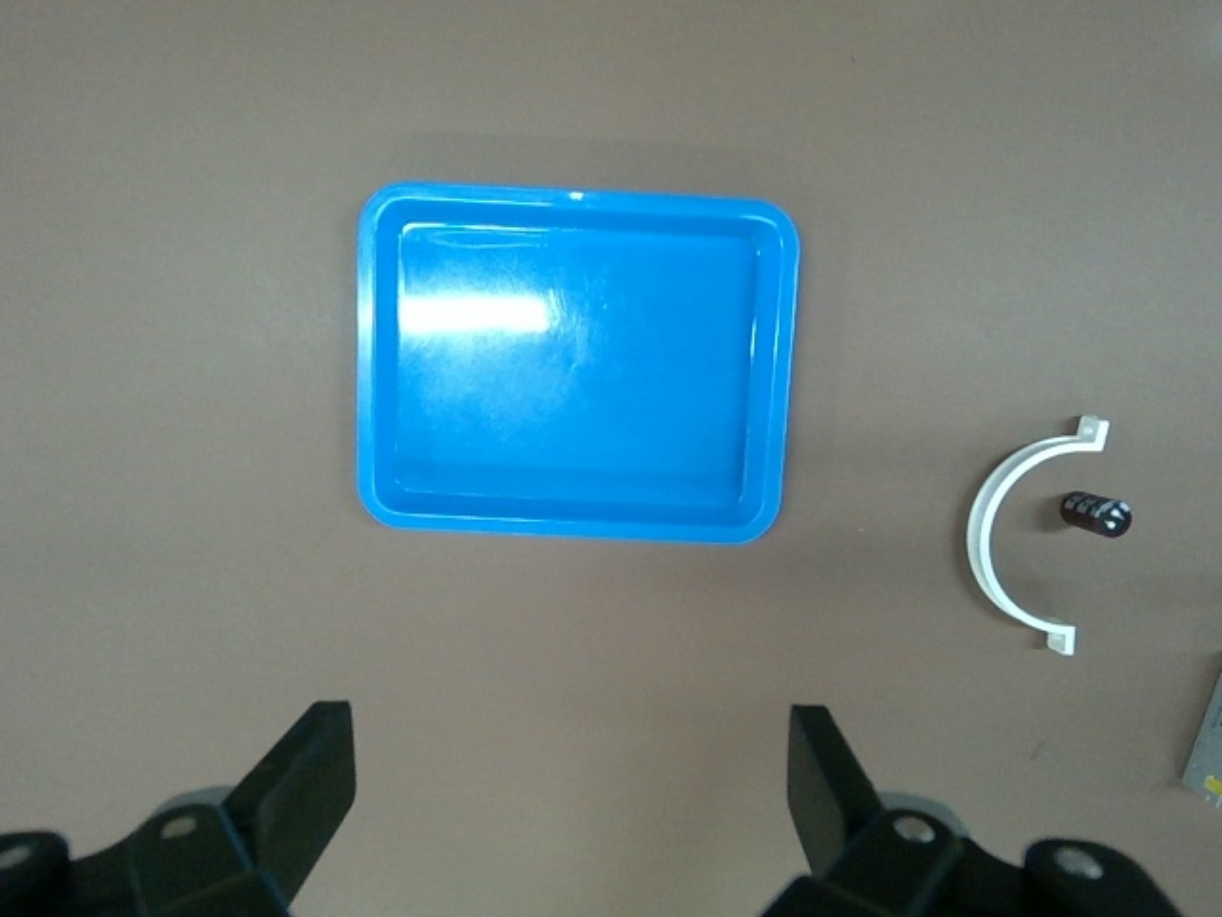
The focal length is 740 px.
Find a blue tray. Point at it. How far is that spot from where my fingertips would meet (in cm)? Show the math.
Where the fingertips would meet: pixel (570, 746), depth: about 16.4 cm
Blue tray: pixel (573, 516), depth: about 59.5 cm
Forward = object depth - fingertip depth = 59.5 - 16.4 = 43.1 cm
Right of the fingertips: about -2.4 cm
Down from the fingertips: about -2.2 cm
Total distance = sqrt(forward^2 + right^2 + down^2) = sqrt(43.1^2 + (-2.4)^2 + (-2.2)^2) = 43.2 cm
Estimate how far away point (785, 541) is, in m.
0.620
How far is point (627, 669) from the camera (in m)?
0.633
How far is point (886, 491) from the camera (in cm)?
61.6
